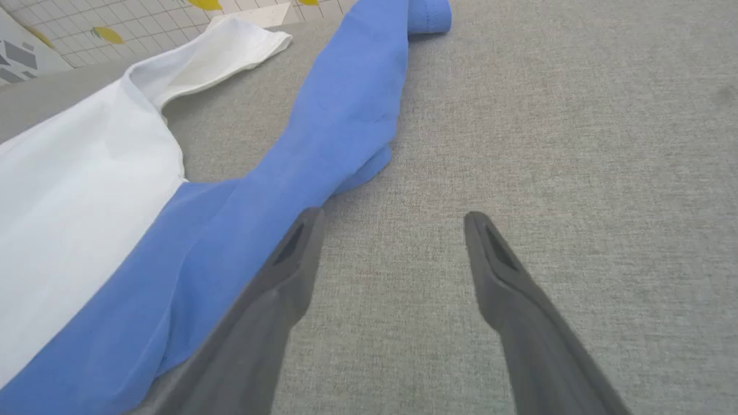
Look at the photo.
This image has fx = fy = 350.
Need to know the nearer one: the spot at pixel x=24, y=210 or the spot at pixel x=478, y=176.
The spot at pixel x=478, y=176.
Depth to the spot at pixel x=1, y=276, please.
22.4 cm.
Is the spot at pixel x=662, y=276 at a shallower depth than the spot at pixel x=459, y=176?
Yes.
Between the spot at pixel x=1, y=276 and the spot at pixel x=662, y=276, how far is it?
36.2 cm.
